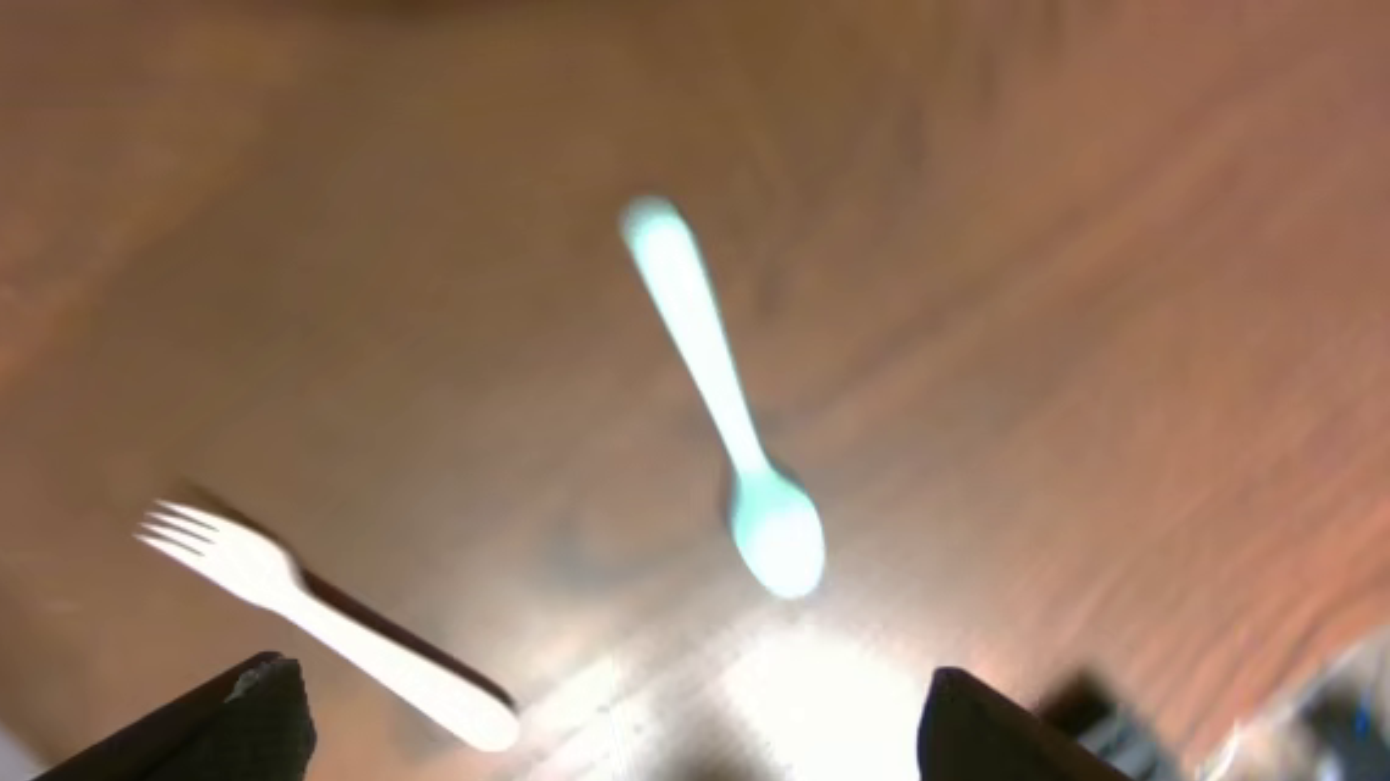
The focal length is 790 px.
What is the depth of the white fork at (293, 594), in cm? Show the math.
Physical size ≈ 16.9 cm
Edge pixels: (157, 510), (518, 734)
Size in pixels = √((518 − 157)² + (734 − 510)²) = 425 px
Distance from the camera = focal length × physical size / size in pixels = 790 × 16.9 / 425 = 31.4 cm
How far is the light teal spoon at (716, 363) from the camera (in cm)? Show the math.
Physical size ≈ 16.4 cm
Edge pixels: (655, 198), (801, 594)
Size in pixels = √((801 − 655)² + (594 − 198)²) = 422 px
Distance from the camera = focal length × physical size / size in pixels = 790 × 16.4 / 422 = 30.7 cm
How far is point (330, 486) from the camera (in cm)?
30.8
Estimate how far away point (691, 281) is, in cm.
29.6
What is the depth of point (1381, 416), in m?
0.310
